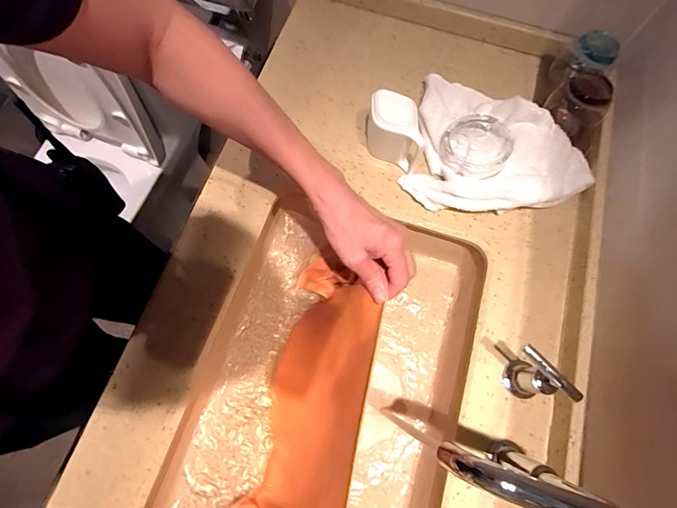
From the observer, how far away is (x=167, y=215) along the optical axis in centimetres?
127.6

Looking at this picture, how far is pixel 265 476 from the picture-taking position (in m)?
0.539

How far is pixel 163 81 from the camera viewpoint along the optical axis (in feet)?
1.105

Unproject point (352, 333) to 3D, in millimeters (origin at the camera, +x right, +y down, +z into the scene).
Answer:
(18, 106, 472)

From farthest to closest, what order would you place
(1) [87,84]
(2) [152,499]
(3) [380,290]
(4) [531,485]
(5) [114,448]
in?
1. (1) [87,84]
2. (2) [152,499]
3. (5) [114,448]
4. (3) [380,290]
5. (4) [531,485]

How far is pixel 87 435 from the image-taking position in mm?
458

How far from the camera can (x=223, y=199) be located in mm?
560

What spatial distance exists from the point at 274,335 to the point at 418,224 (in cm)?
30.6

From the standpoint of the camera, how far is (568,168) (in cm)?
55.4

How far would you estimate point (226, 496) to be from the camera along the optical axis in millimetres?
530

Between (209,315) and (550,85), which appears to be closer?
(209,315)

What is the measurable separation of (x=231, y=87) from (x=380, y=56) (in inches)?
16.61

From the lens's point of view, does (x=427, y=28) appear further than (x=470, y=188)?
Yes

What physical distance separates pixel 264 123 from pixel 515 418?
0.487m

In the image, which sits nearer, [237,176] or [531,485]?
[531,485]

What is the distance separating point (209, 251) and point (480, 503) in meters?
0.496

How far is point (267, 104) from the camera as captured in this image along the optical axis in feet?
1.168

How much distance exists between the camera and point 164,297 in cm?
50.6

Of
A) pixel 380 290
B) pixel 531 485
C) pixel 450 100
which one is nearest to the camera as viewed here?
pixel 531 485

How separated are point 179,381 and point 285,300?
21.2 centimetres

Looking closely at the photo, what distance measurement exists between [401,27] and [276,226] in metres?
0.450

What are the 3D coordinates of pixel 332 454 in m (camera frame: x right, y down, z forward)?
(-0.008, 0.252, 0.443)

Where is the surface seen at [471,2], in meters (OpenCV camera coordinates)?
(0.251, -0.476, 0.669)
